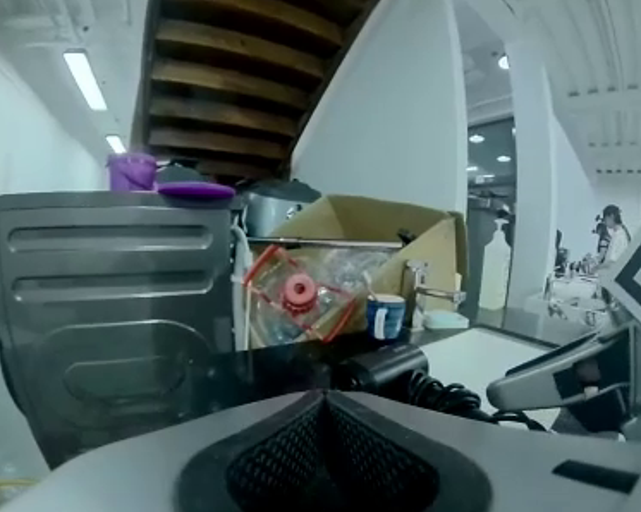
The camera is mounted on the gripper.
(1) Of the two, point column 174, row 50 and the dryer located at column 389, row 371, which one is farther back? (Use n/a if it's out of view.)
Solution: point column 174, row 50
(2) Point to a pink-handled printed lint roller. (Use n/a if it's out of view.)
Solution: n/a
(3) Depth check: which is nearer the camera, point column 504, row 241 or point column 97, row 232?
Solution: point column 97, row 232
